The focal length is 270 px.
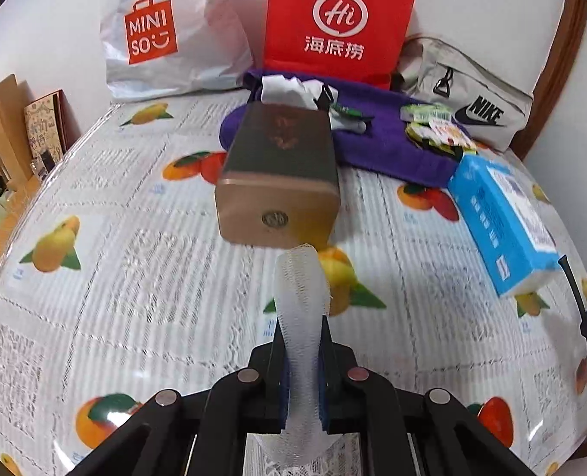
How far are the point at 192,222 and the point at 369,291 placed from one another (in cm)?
15.2

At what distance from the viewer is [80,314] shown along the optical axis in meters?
0.144

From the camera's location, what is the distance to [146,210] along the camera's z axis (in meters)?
0.211

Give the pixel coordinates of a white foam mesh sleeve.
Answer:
(302,298)

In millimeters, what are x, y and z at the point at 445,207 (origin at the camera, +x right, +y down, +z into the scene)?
(173, -38, 267)

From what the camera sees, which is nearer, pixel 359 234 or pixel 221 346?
pixel 221 346

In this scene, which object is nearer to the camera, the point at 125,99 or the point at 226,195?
the point at 226,195

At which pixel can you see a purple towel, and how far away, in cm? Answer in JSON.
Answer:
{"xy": [391, 147], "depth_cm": 25.8}

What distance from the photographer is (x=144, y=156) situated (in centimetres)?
25.8

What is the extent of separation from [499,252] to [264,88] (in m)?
0.296

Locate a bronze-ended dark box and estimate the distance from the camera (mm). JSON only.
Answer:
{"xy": [279, 177], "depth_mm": 160}

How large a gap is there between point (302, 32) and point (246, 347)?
1.449 feet

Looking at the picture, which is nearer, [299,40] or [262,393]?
[262,393]

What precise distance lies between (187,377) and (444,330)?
0.618 feet

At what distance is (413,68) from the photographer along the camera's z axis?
386 mm

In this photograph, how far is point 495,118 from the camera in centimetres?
38.4

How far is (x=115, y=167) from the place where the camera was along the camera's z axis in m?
0.243

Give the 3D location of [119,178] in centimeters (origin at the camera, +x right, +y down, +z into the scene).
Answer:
(-18.4, -6.6, 23.2)

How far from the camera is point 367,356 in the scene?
0.516 ft

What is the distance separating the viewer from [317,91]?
28.3 centimetres

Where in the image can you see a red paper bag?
(339, 23)

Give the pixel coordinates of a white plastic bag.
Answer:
[167,35]
